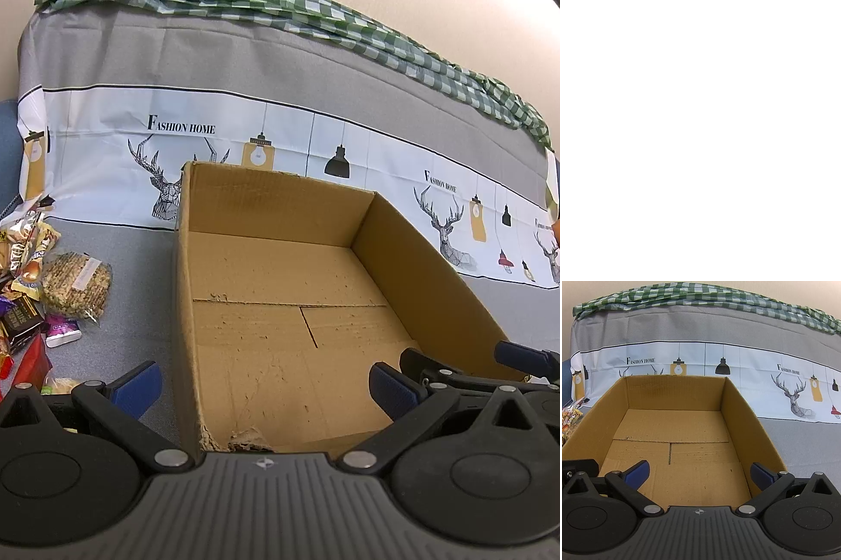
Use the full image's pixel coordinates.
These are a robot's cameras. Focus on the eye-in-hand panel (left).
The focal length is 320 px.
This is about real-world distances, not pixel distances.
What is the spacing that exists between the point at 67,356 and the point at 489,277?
2.810ft

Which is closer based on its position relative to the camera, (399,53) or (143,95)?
(143,95)

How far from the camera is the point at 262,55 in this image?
504 mm

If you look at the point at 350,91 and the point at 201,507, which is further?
the point at 350,91

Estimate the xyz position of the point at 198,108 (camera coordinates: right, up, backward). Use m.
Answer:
(-0.146, 0.316, -0.515)

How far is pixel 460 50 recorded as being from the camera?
688 mm

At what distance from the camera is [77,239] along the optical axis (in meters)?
0.386

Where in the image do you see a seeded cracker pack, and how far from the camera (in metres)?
[75,284], 0.286 metres

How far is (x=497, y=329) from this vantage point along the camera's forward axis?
0.849ft

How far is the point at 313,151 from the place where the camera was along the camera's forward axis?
1.978ft

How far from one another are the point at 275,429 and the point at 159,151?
506mm

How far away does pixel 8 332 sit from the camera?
227mm

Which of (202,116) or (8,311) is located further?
(202,116)

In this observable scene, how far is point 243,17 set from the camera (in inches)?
17.85

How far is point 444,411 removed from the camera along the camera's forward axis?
71mm

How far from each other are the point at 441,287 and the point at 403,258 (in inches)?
3.03

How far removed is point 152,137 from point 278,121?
0.240 m

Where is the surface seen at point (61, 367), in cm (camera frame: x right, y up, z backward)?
(-20.6, -8.2, -24.4)
